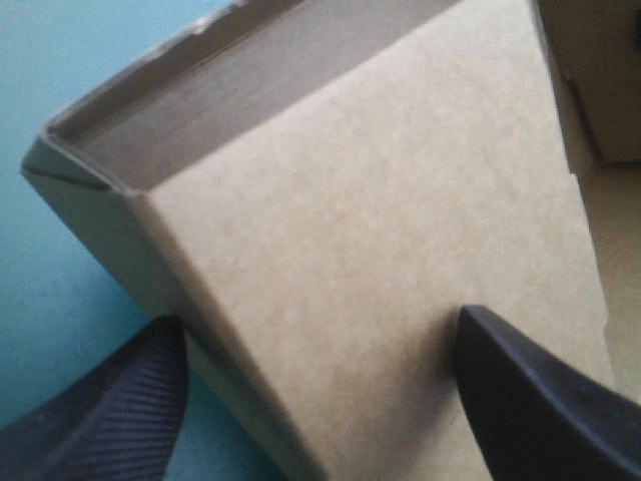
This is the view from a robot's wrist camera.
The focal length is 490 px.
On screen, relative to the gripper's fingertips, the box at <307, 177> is higher.
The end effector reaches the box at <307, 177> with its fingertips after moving 0.1 in left, 1.8 in up and 0.5 in back.
